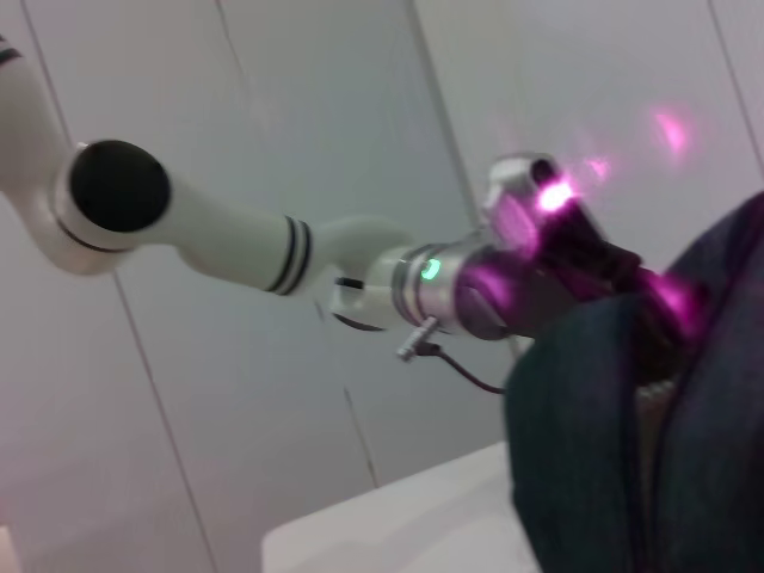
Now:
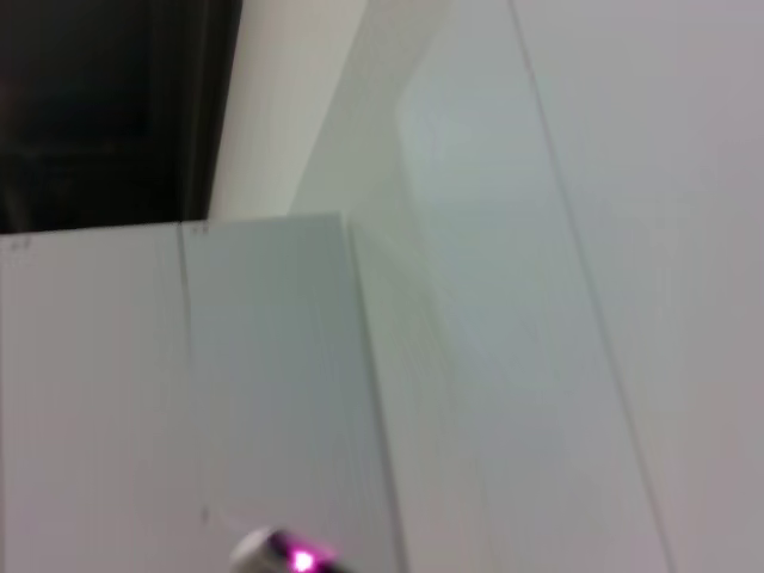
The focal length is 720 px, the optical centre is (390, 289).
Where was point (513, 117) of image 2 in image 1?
out of view
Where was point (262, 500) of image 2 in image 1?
[336, 197]
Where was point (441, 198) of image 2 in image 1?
out of view
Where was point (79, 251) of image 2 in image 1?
out of view
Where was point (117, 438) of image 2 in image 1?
[187, 157]
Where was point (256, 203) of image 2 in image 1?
out of view
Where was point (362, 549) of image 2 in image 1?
[437, 228]
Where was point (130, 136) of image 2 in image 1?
out of view
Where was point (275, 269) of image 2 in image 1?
out of view
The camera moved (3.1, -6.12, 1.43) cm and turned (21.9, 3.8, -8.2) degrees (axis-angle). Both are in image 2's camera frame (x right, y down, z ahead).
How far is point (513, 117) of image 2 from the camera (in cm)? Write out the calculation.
Match in image 1: out of view, so can't triangulate
Estimated depth ≈ 91.3 cm
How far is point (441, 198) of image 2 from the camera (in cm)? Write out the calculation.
Match in image 1: out of view, so can't triangulate
Estimated depth ≈ 112.1 cm
